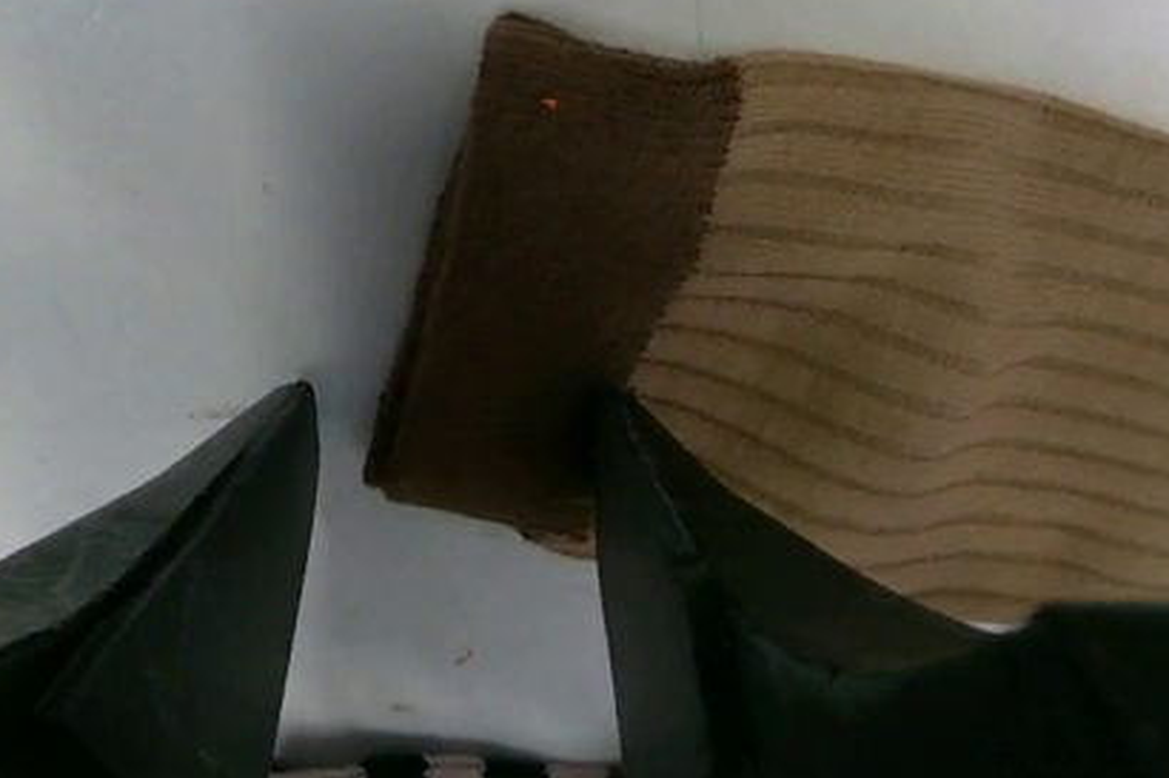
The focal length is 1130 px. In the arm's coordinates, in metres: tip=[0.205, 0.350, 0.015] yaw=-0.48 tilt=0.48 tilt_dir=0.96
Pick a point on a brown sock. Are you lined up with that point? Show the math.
Brown sock: pixel (1022, 346)
Where the gripper would land: (450, 415)
Gap right in the picture ≈ 0.079 m
Gap up in the picture ≈ 0.007 m
Picture right, in the arm's axes = (cos(yaw), sin(yaw)) = (cos(-0.48), sin(-0.48)) = (0.887, -0.462)
Picture up, in the arm's axes = (-sin(yaw), cos(yaw)) = (0.462, 0.887)
Move = gap right * picture right + gap up * picture up = 0.079 * (0.887, -0.462) + 0.007 * (0.462, 0.887) = (0.073, -0.030) m
Goal = tip + move = (0.205, 0.350) + (0.073, -0.030) = (0.278, 0.320) m
Distance to move = sqrt(0.073^2 + (-0.030)^2) = 0.079 m
Lined up (within 0.02 m)? 0.079 >= 0.02, so no
